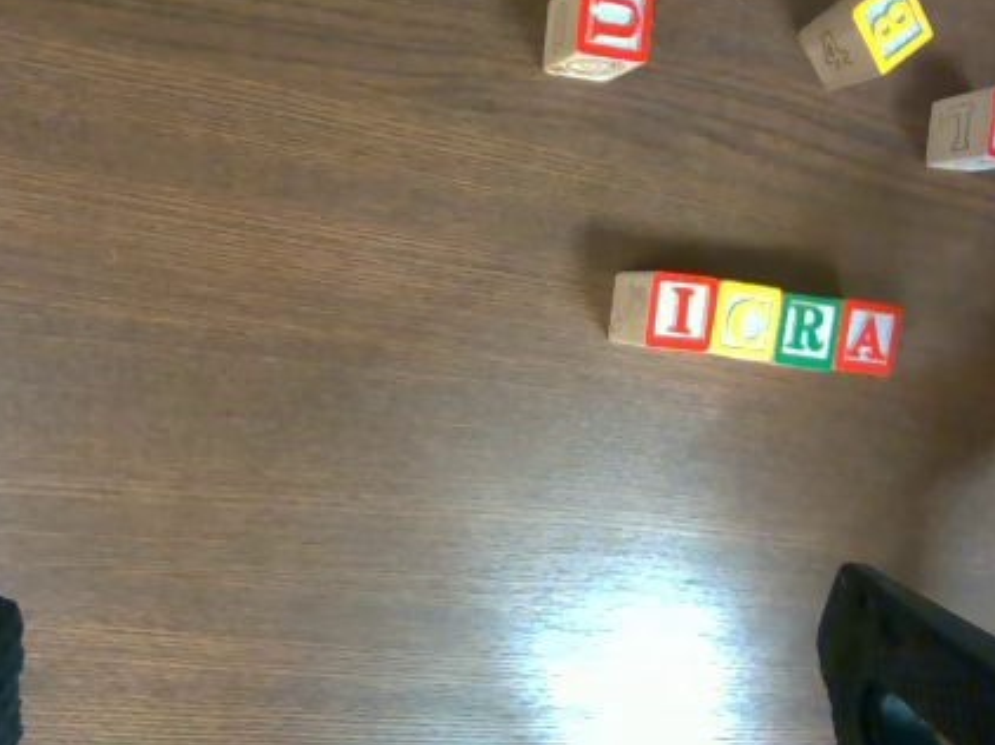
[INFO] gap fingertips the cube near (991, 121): 37 centimeters
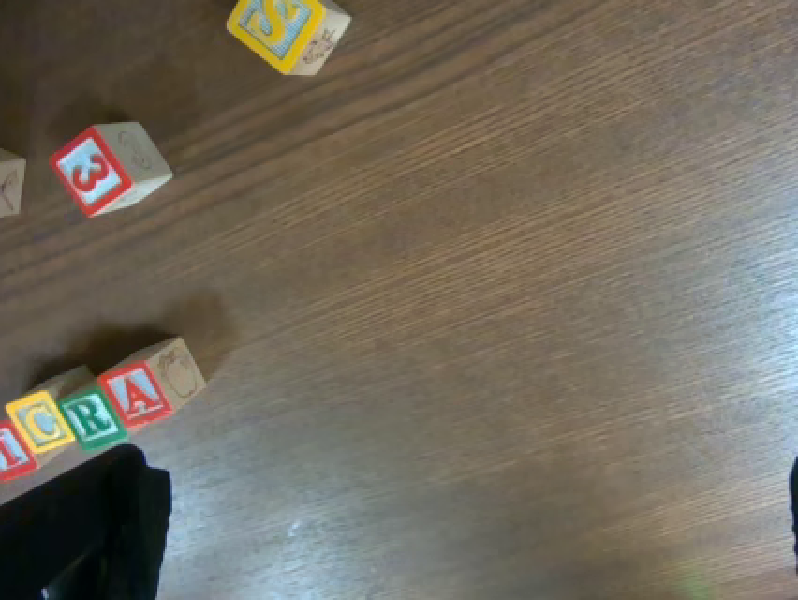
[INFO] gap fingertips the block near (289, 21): 19 centimeters
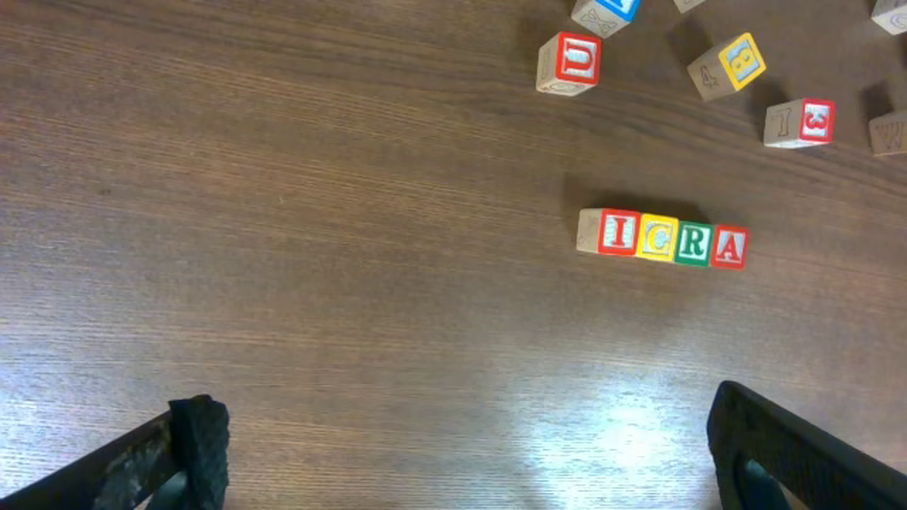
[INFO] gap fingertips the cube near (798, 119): 37 centimeters
